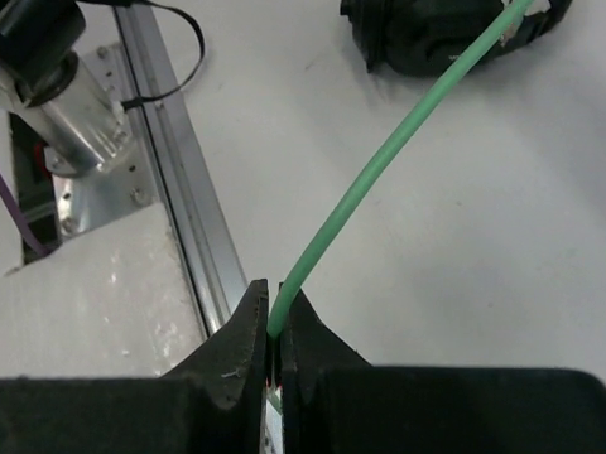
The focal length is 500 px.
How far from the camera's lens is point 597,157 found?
1.167ft

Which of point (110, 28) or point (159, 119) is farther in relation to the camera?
point (110, 28)

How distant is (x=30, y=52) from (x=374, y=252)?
263mm

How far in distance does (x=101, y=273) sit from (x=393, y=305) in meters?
0.217

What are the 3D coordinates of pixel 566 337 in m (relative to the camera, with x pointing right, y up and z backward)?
(0.159, -0.067, -0.309)

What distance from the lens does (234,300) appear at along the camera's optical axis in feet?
1.155

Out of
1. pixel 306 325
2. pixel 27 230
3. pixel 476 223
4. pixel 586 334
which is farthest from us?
pixel 27 230

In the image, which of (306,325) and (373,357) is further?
(373,357)

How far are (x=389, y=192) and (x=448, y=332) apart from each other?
10.8 cm

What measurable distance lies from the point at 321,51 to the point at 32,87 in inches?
9.46

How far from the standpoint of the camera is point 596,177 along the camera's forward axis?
13.76 inches

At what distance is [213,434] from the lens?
4.7 centimetres

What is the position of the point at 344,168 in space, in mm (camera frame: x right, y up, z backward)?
(31, 45, -385)

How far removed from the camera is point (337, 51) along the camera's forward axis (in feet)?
1.432

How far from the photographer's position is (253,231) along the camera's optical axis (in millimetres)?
374

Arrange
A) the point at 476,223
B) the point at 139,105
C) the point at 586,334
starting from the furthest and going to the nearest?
the point at 139,105
the point at 476,223
the point at 586,334

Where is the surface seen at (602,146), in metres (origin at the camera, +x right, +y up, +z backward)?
(0.213, 0.057, -0.359)

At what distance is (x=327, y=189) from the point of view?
379mm

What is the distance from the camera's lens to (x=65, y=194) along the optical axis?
16.00 inches

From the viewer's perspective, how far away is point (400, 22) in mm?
358

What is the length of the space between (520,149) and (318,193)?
151 millimetres

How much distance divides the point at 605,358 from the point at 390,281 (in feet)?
0.431

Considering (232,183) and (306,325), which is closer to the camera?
(306,325)
